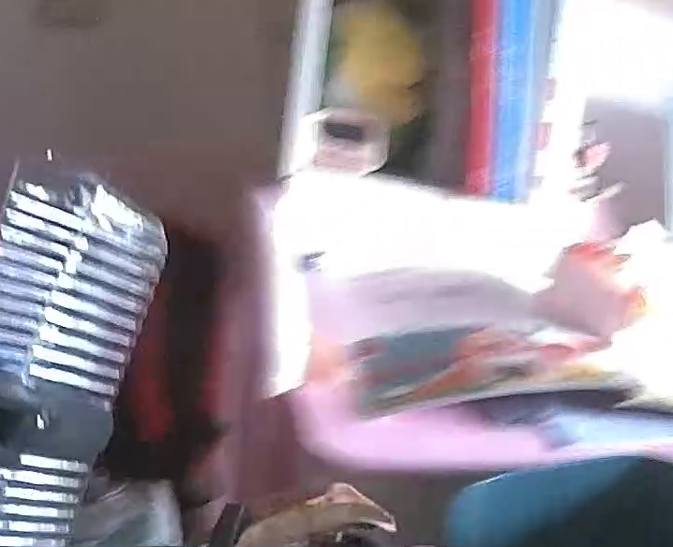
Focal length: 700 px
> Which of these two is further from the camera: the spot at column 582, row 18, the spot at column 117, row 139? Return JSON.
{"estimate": "spot at column 117, row 139"}
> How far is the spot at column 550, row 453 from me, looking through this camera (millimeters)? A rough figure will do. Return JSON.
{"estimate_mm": 412}
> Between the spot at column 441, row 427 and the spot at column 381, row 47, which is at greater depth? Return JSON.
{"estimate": "spot at column 381, row 47"}
